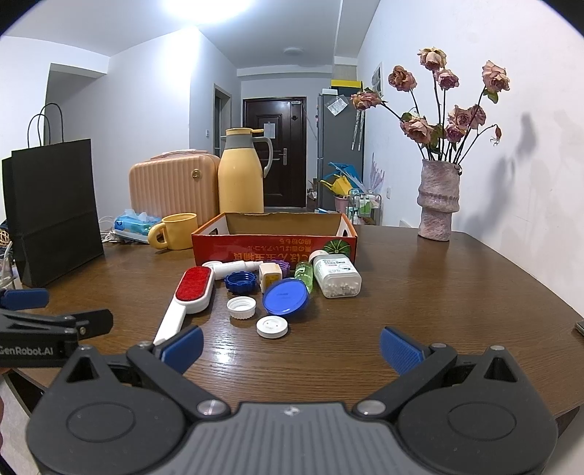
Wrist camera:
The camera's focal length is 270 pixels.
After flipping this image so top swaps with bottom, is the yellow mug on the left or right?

left

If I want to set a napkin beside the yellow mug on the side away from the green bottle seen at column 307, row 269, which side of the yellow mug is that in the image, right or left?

left

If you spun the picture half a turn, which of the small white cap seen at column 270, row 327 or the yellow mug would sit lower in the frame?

the yellow mug

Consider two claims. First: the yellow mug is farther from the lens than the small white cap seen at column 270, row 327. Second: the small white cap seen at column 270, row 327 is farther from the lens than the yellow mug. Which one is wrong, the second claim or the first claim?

the second claim

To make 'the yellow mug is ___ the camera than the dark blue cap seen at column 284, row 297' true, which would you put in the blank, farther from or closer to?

farther from

